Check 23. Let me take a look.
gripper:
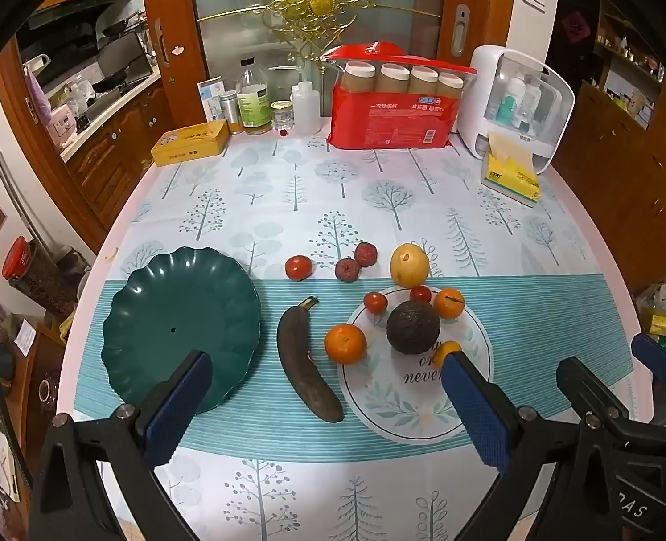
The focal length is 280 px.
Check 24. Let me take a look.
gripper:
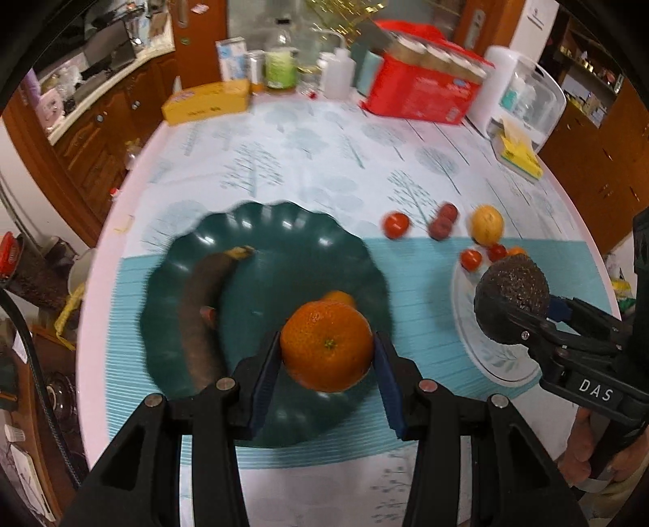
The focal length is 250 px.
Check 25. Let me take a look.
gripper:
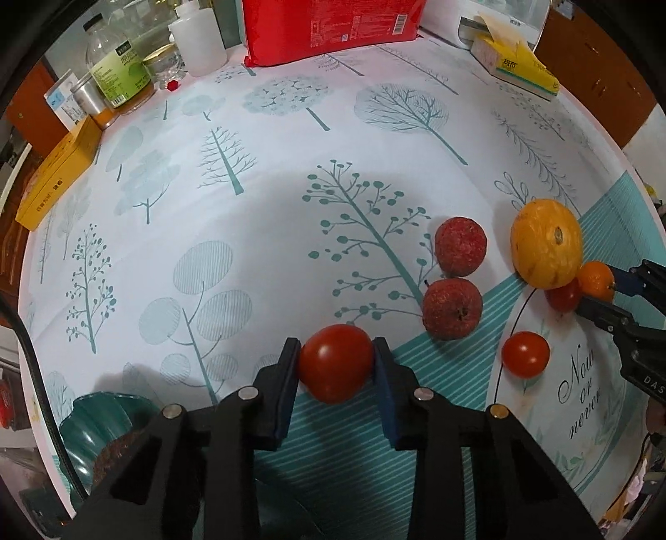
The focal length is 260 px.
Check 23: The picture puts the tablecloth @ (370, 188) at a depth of 18.6 in.
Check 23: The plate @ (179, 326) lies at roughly 12.2 in from the camera.
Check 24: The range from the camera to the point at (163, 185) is 11.8 in.
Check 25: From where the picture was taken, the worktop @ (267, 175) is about 6.4 in away.
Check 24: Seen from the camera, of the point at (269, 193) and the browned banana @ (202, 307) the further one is the point at (269, 193).
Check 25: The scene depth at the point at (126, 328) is 5.2 in.
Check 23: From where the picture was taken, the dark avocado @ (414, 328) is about 10.6 in away.
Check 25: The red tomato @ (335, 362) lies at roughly 3.9 in from the camera.
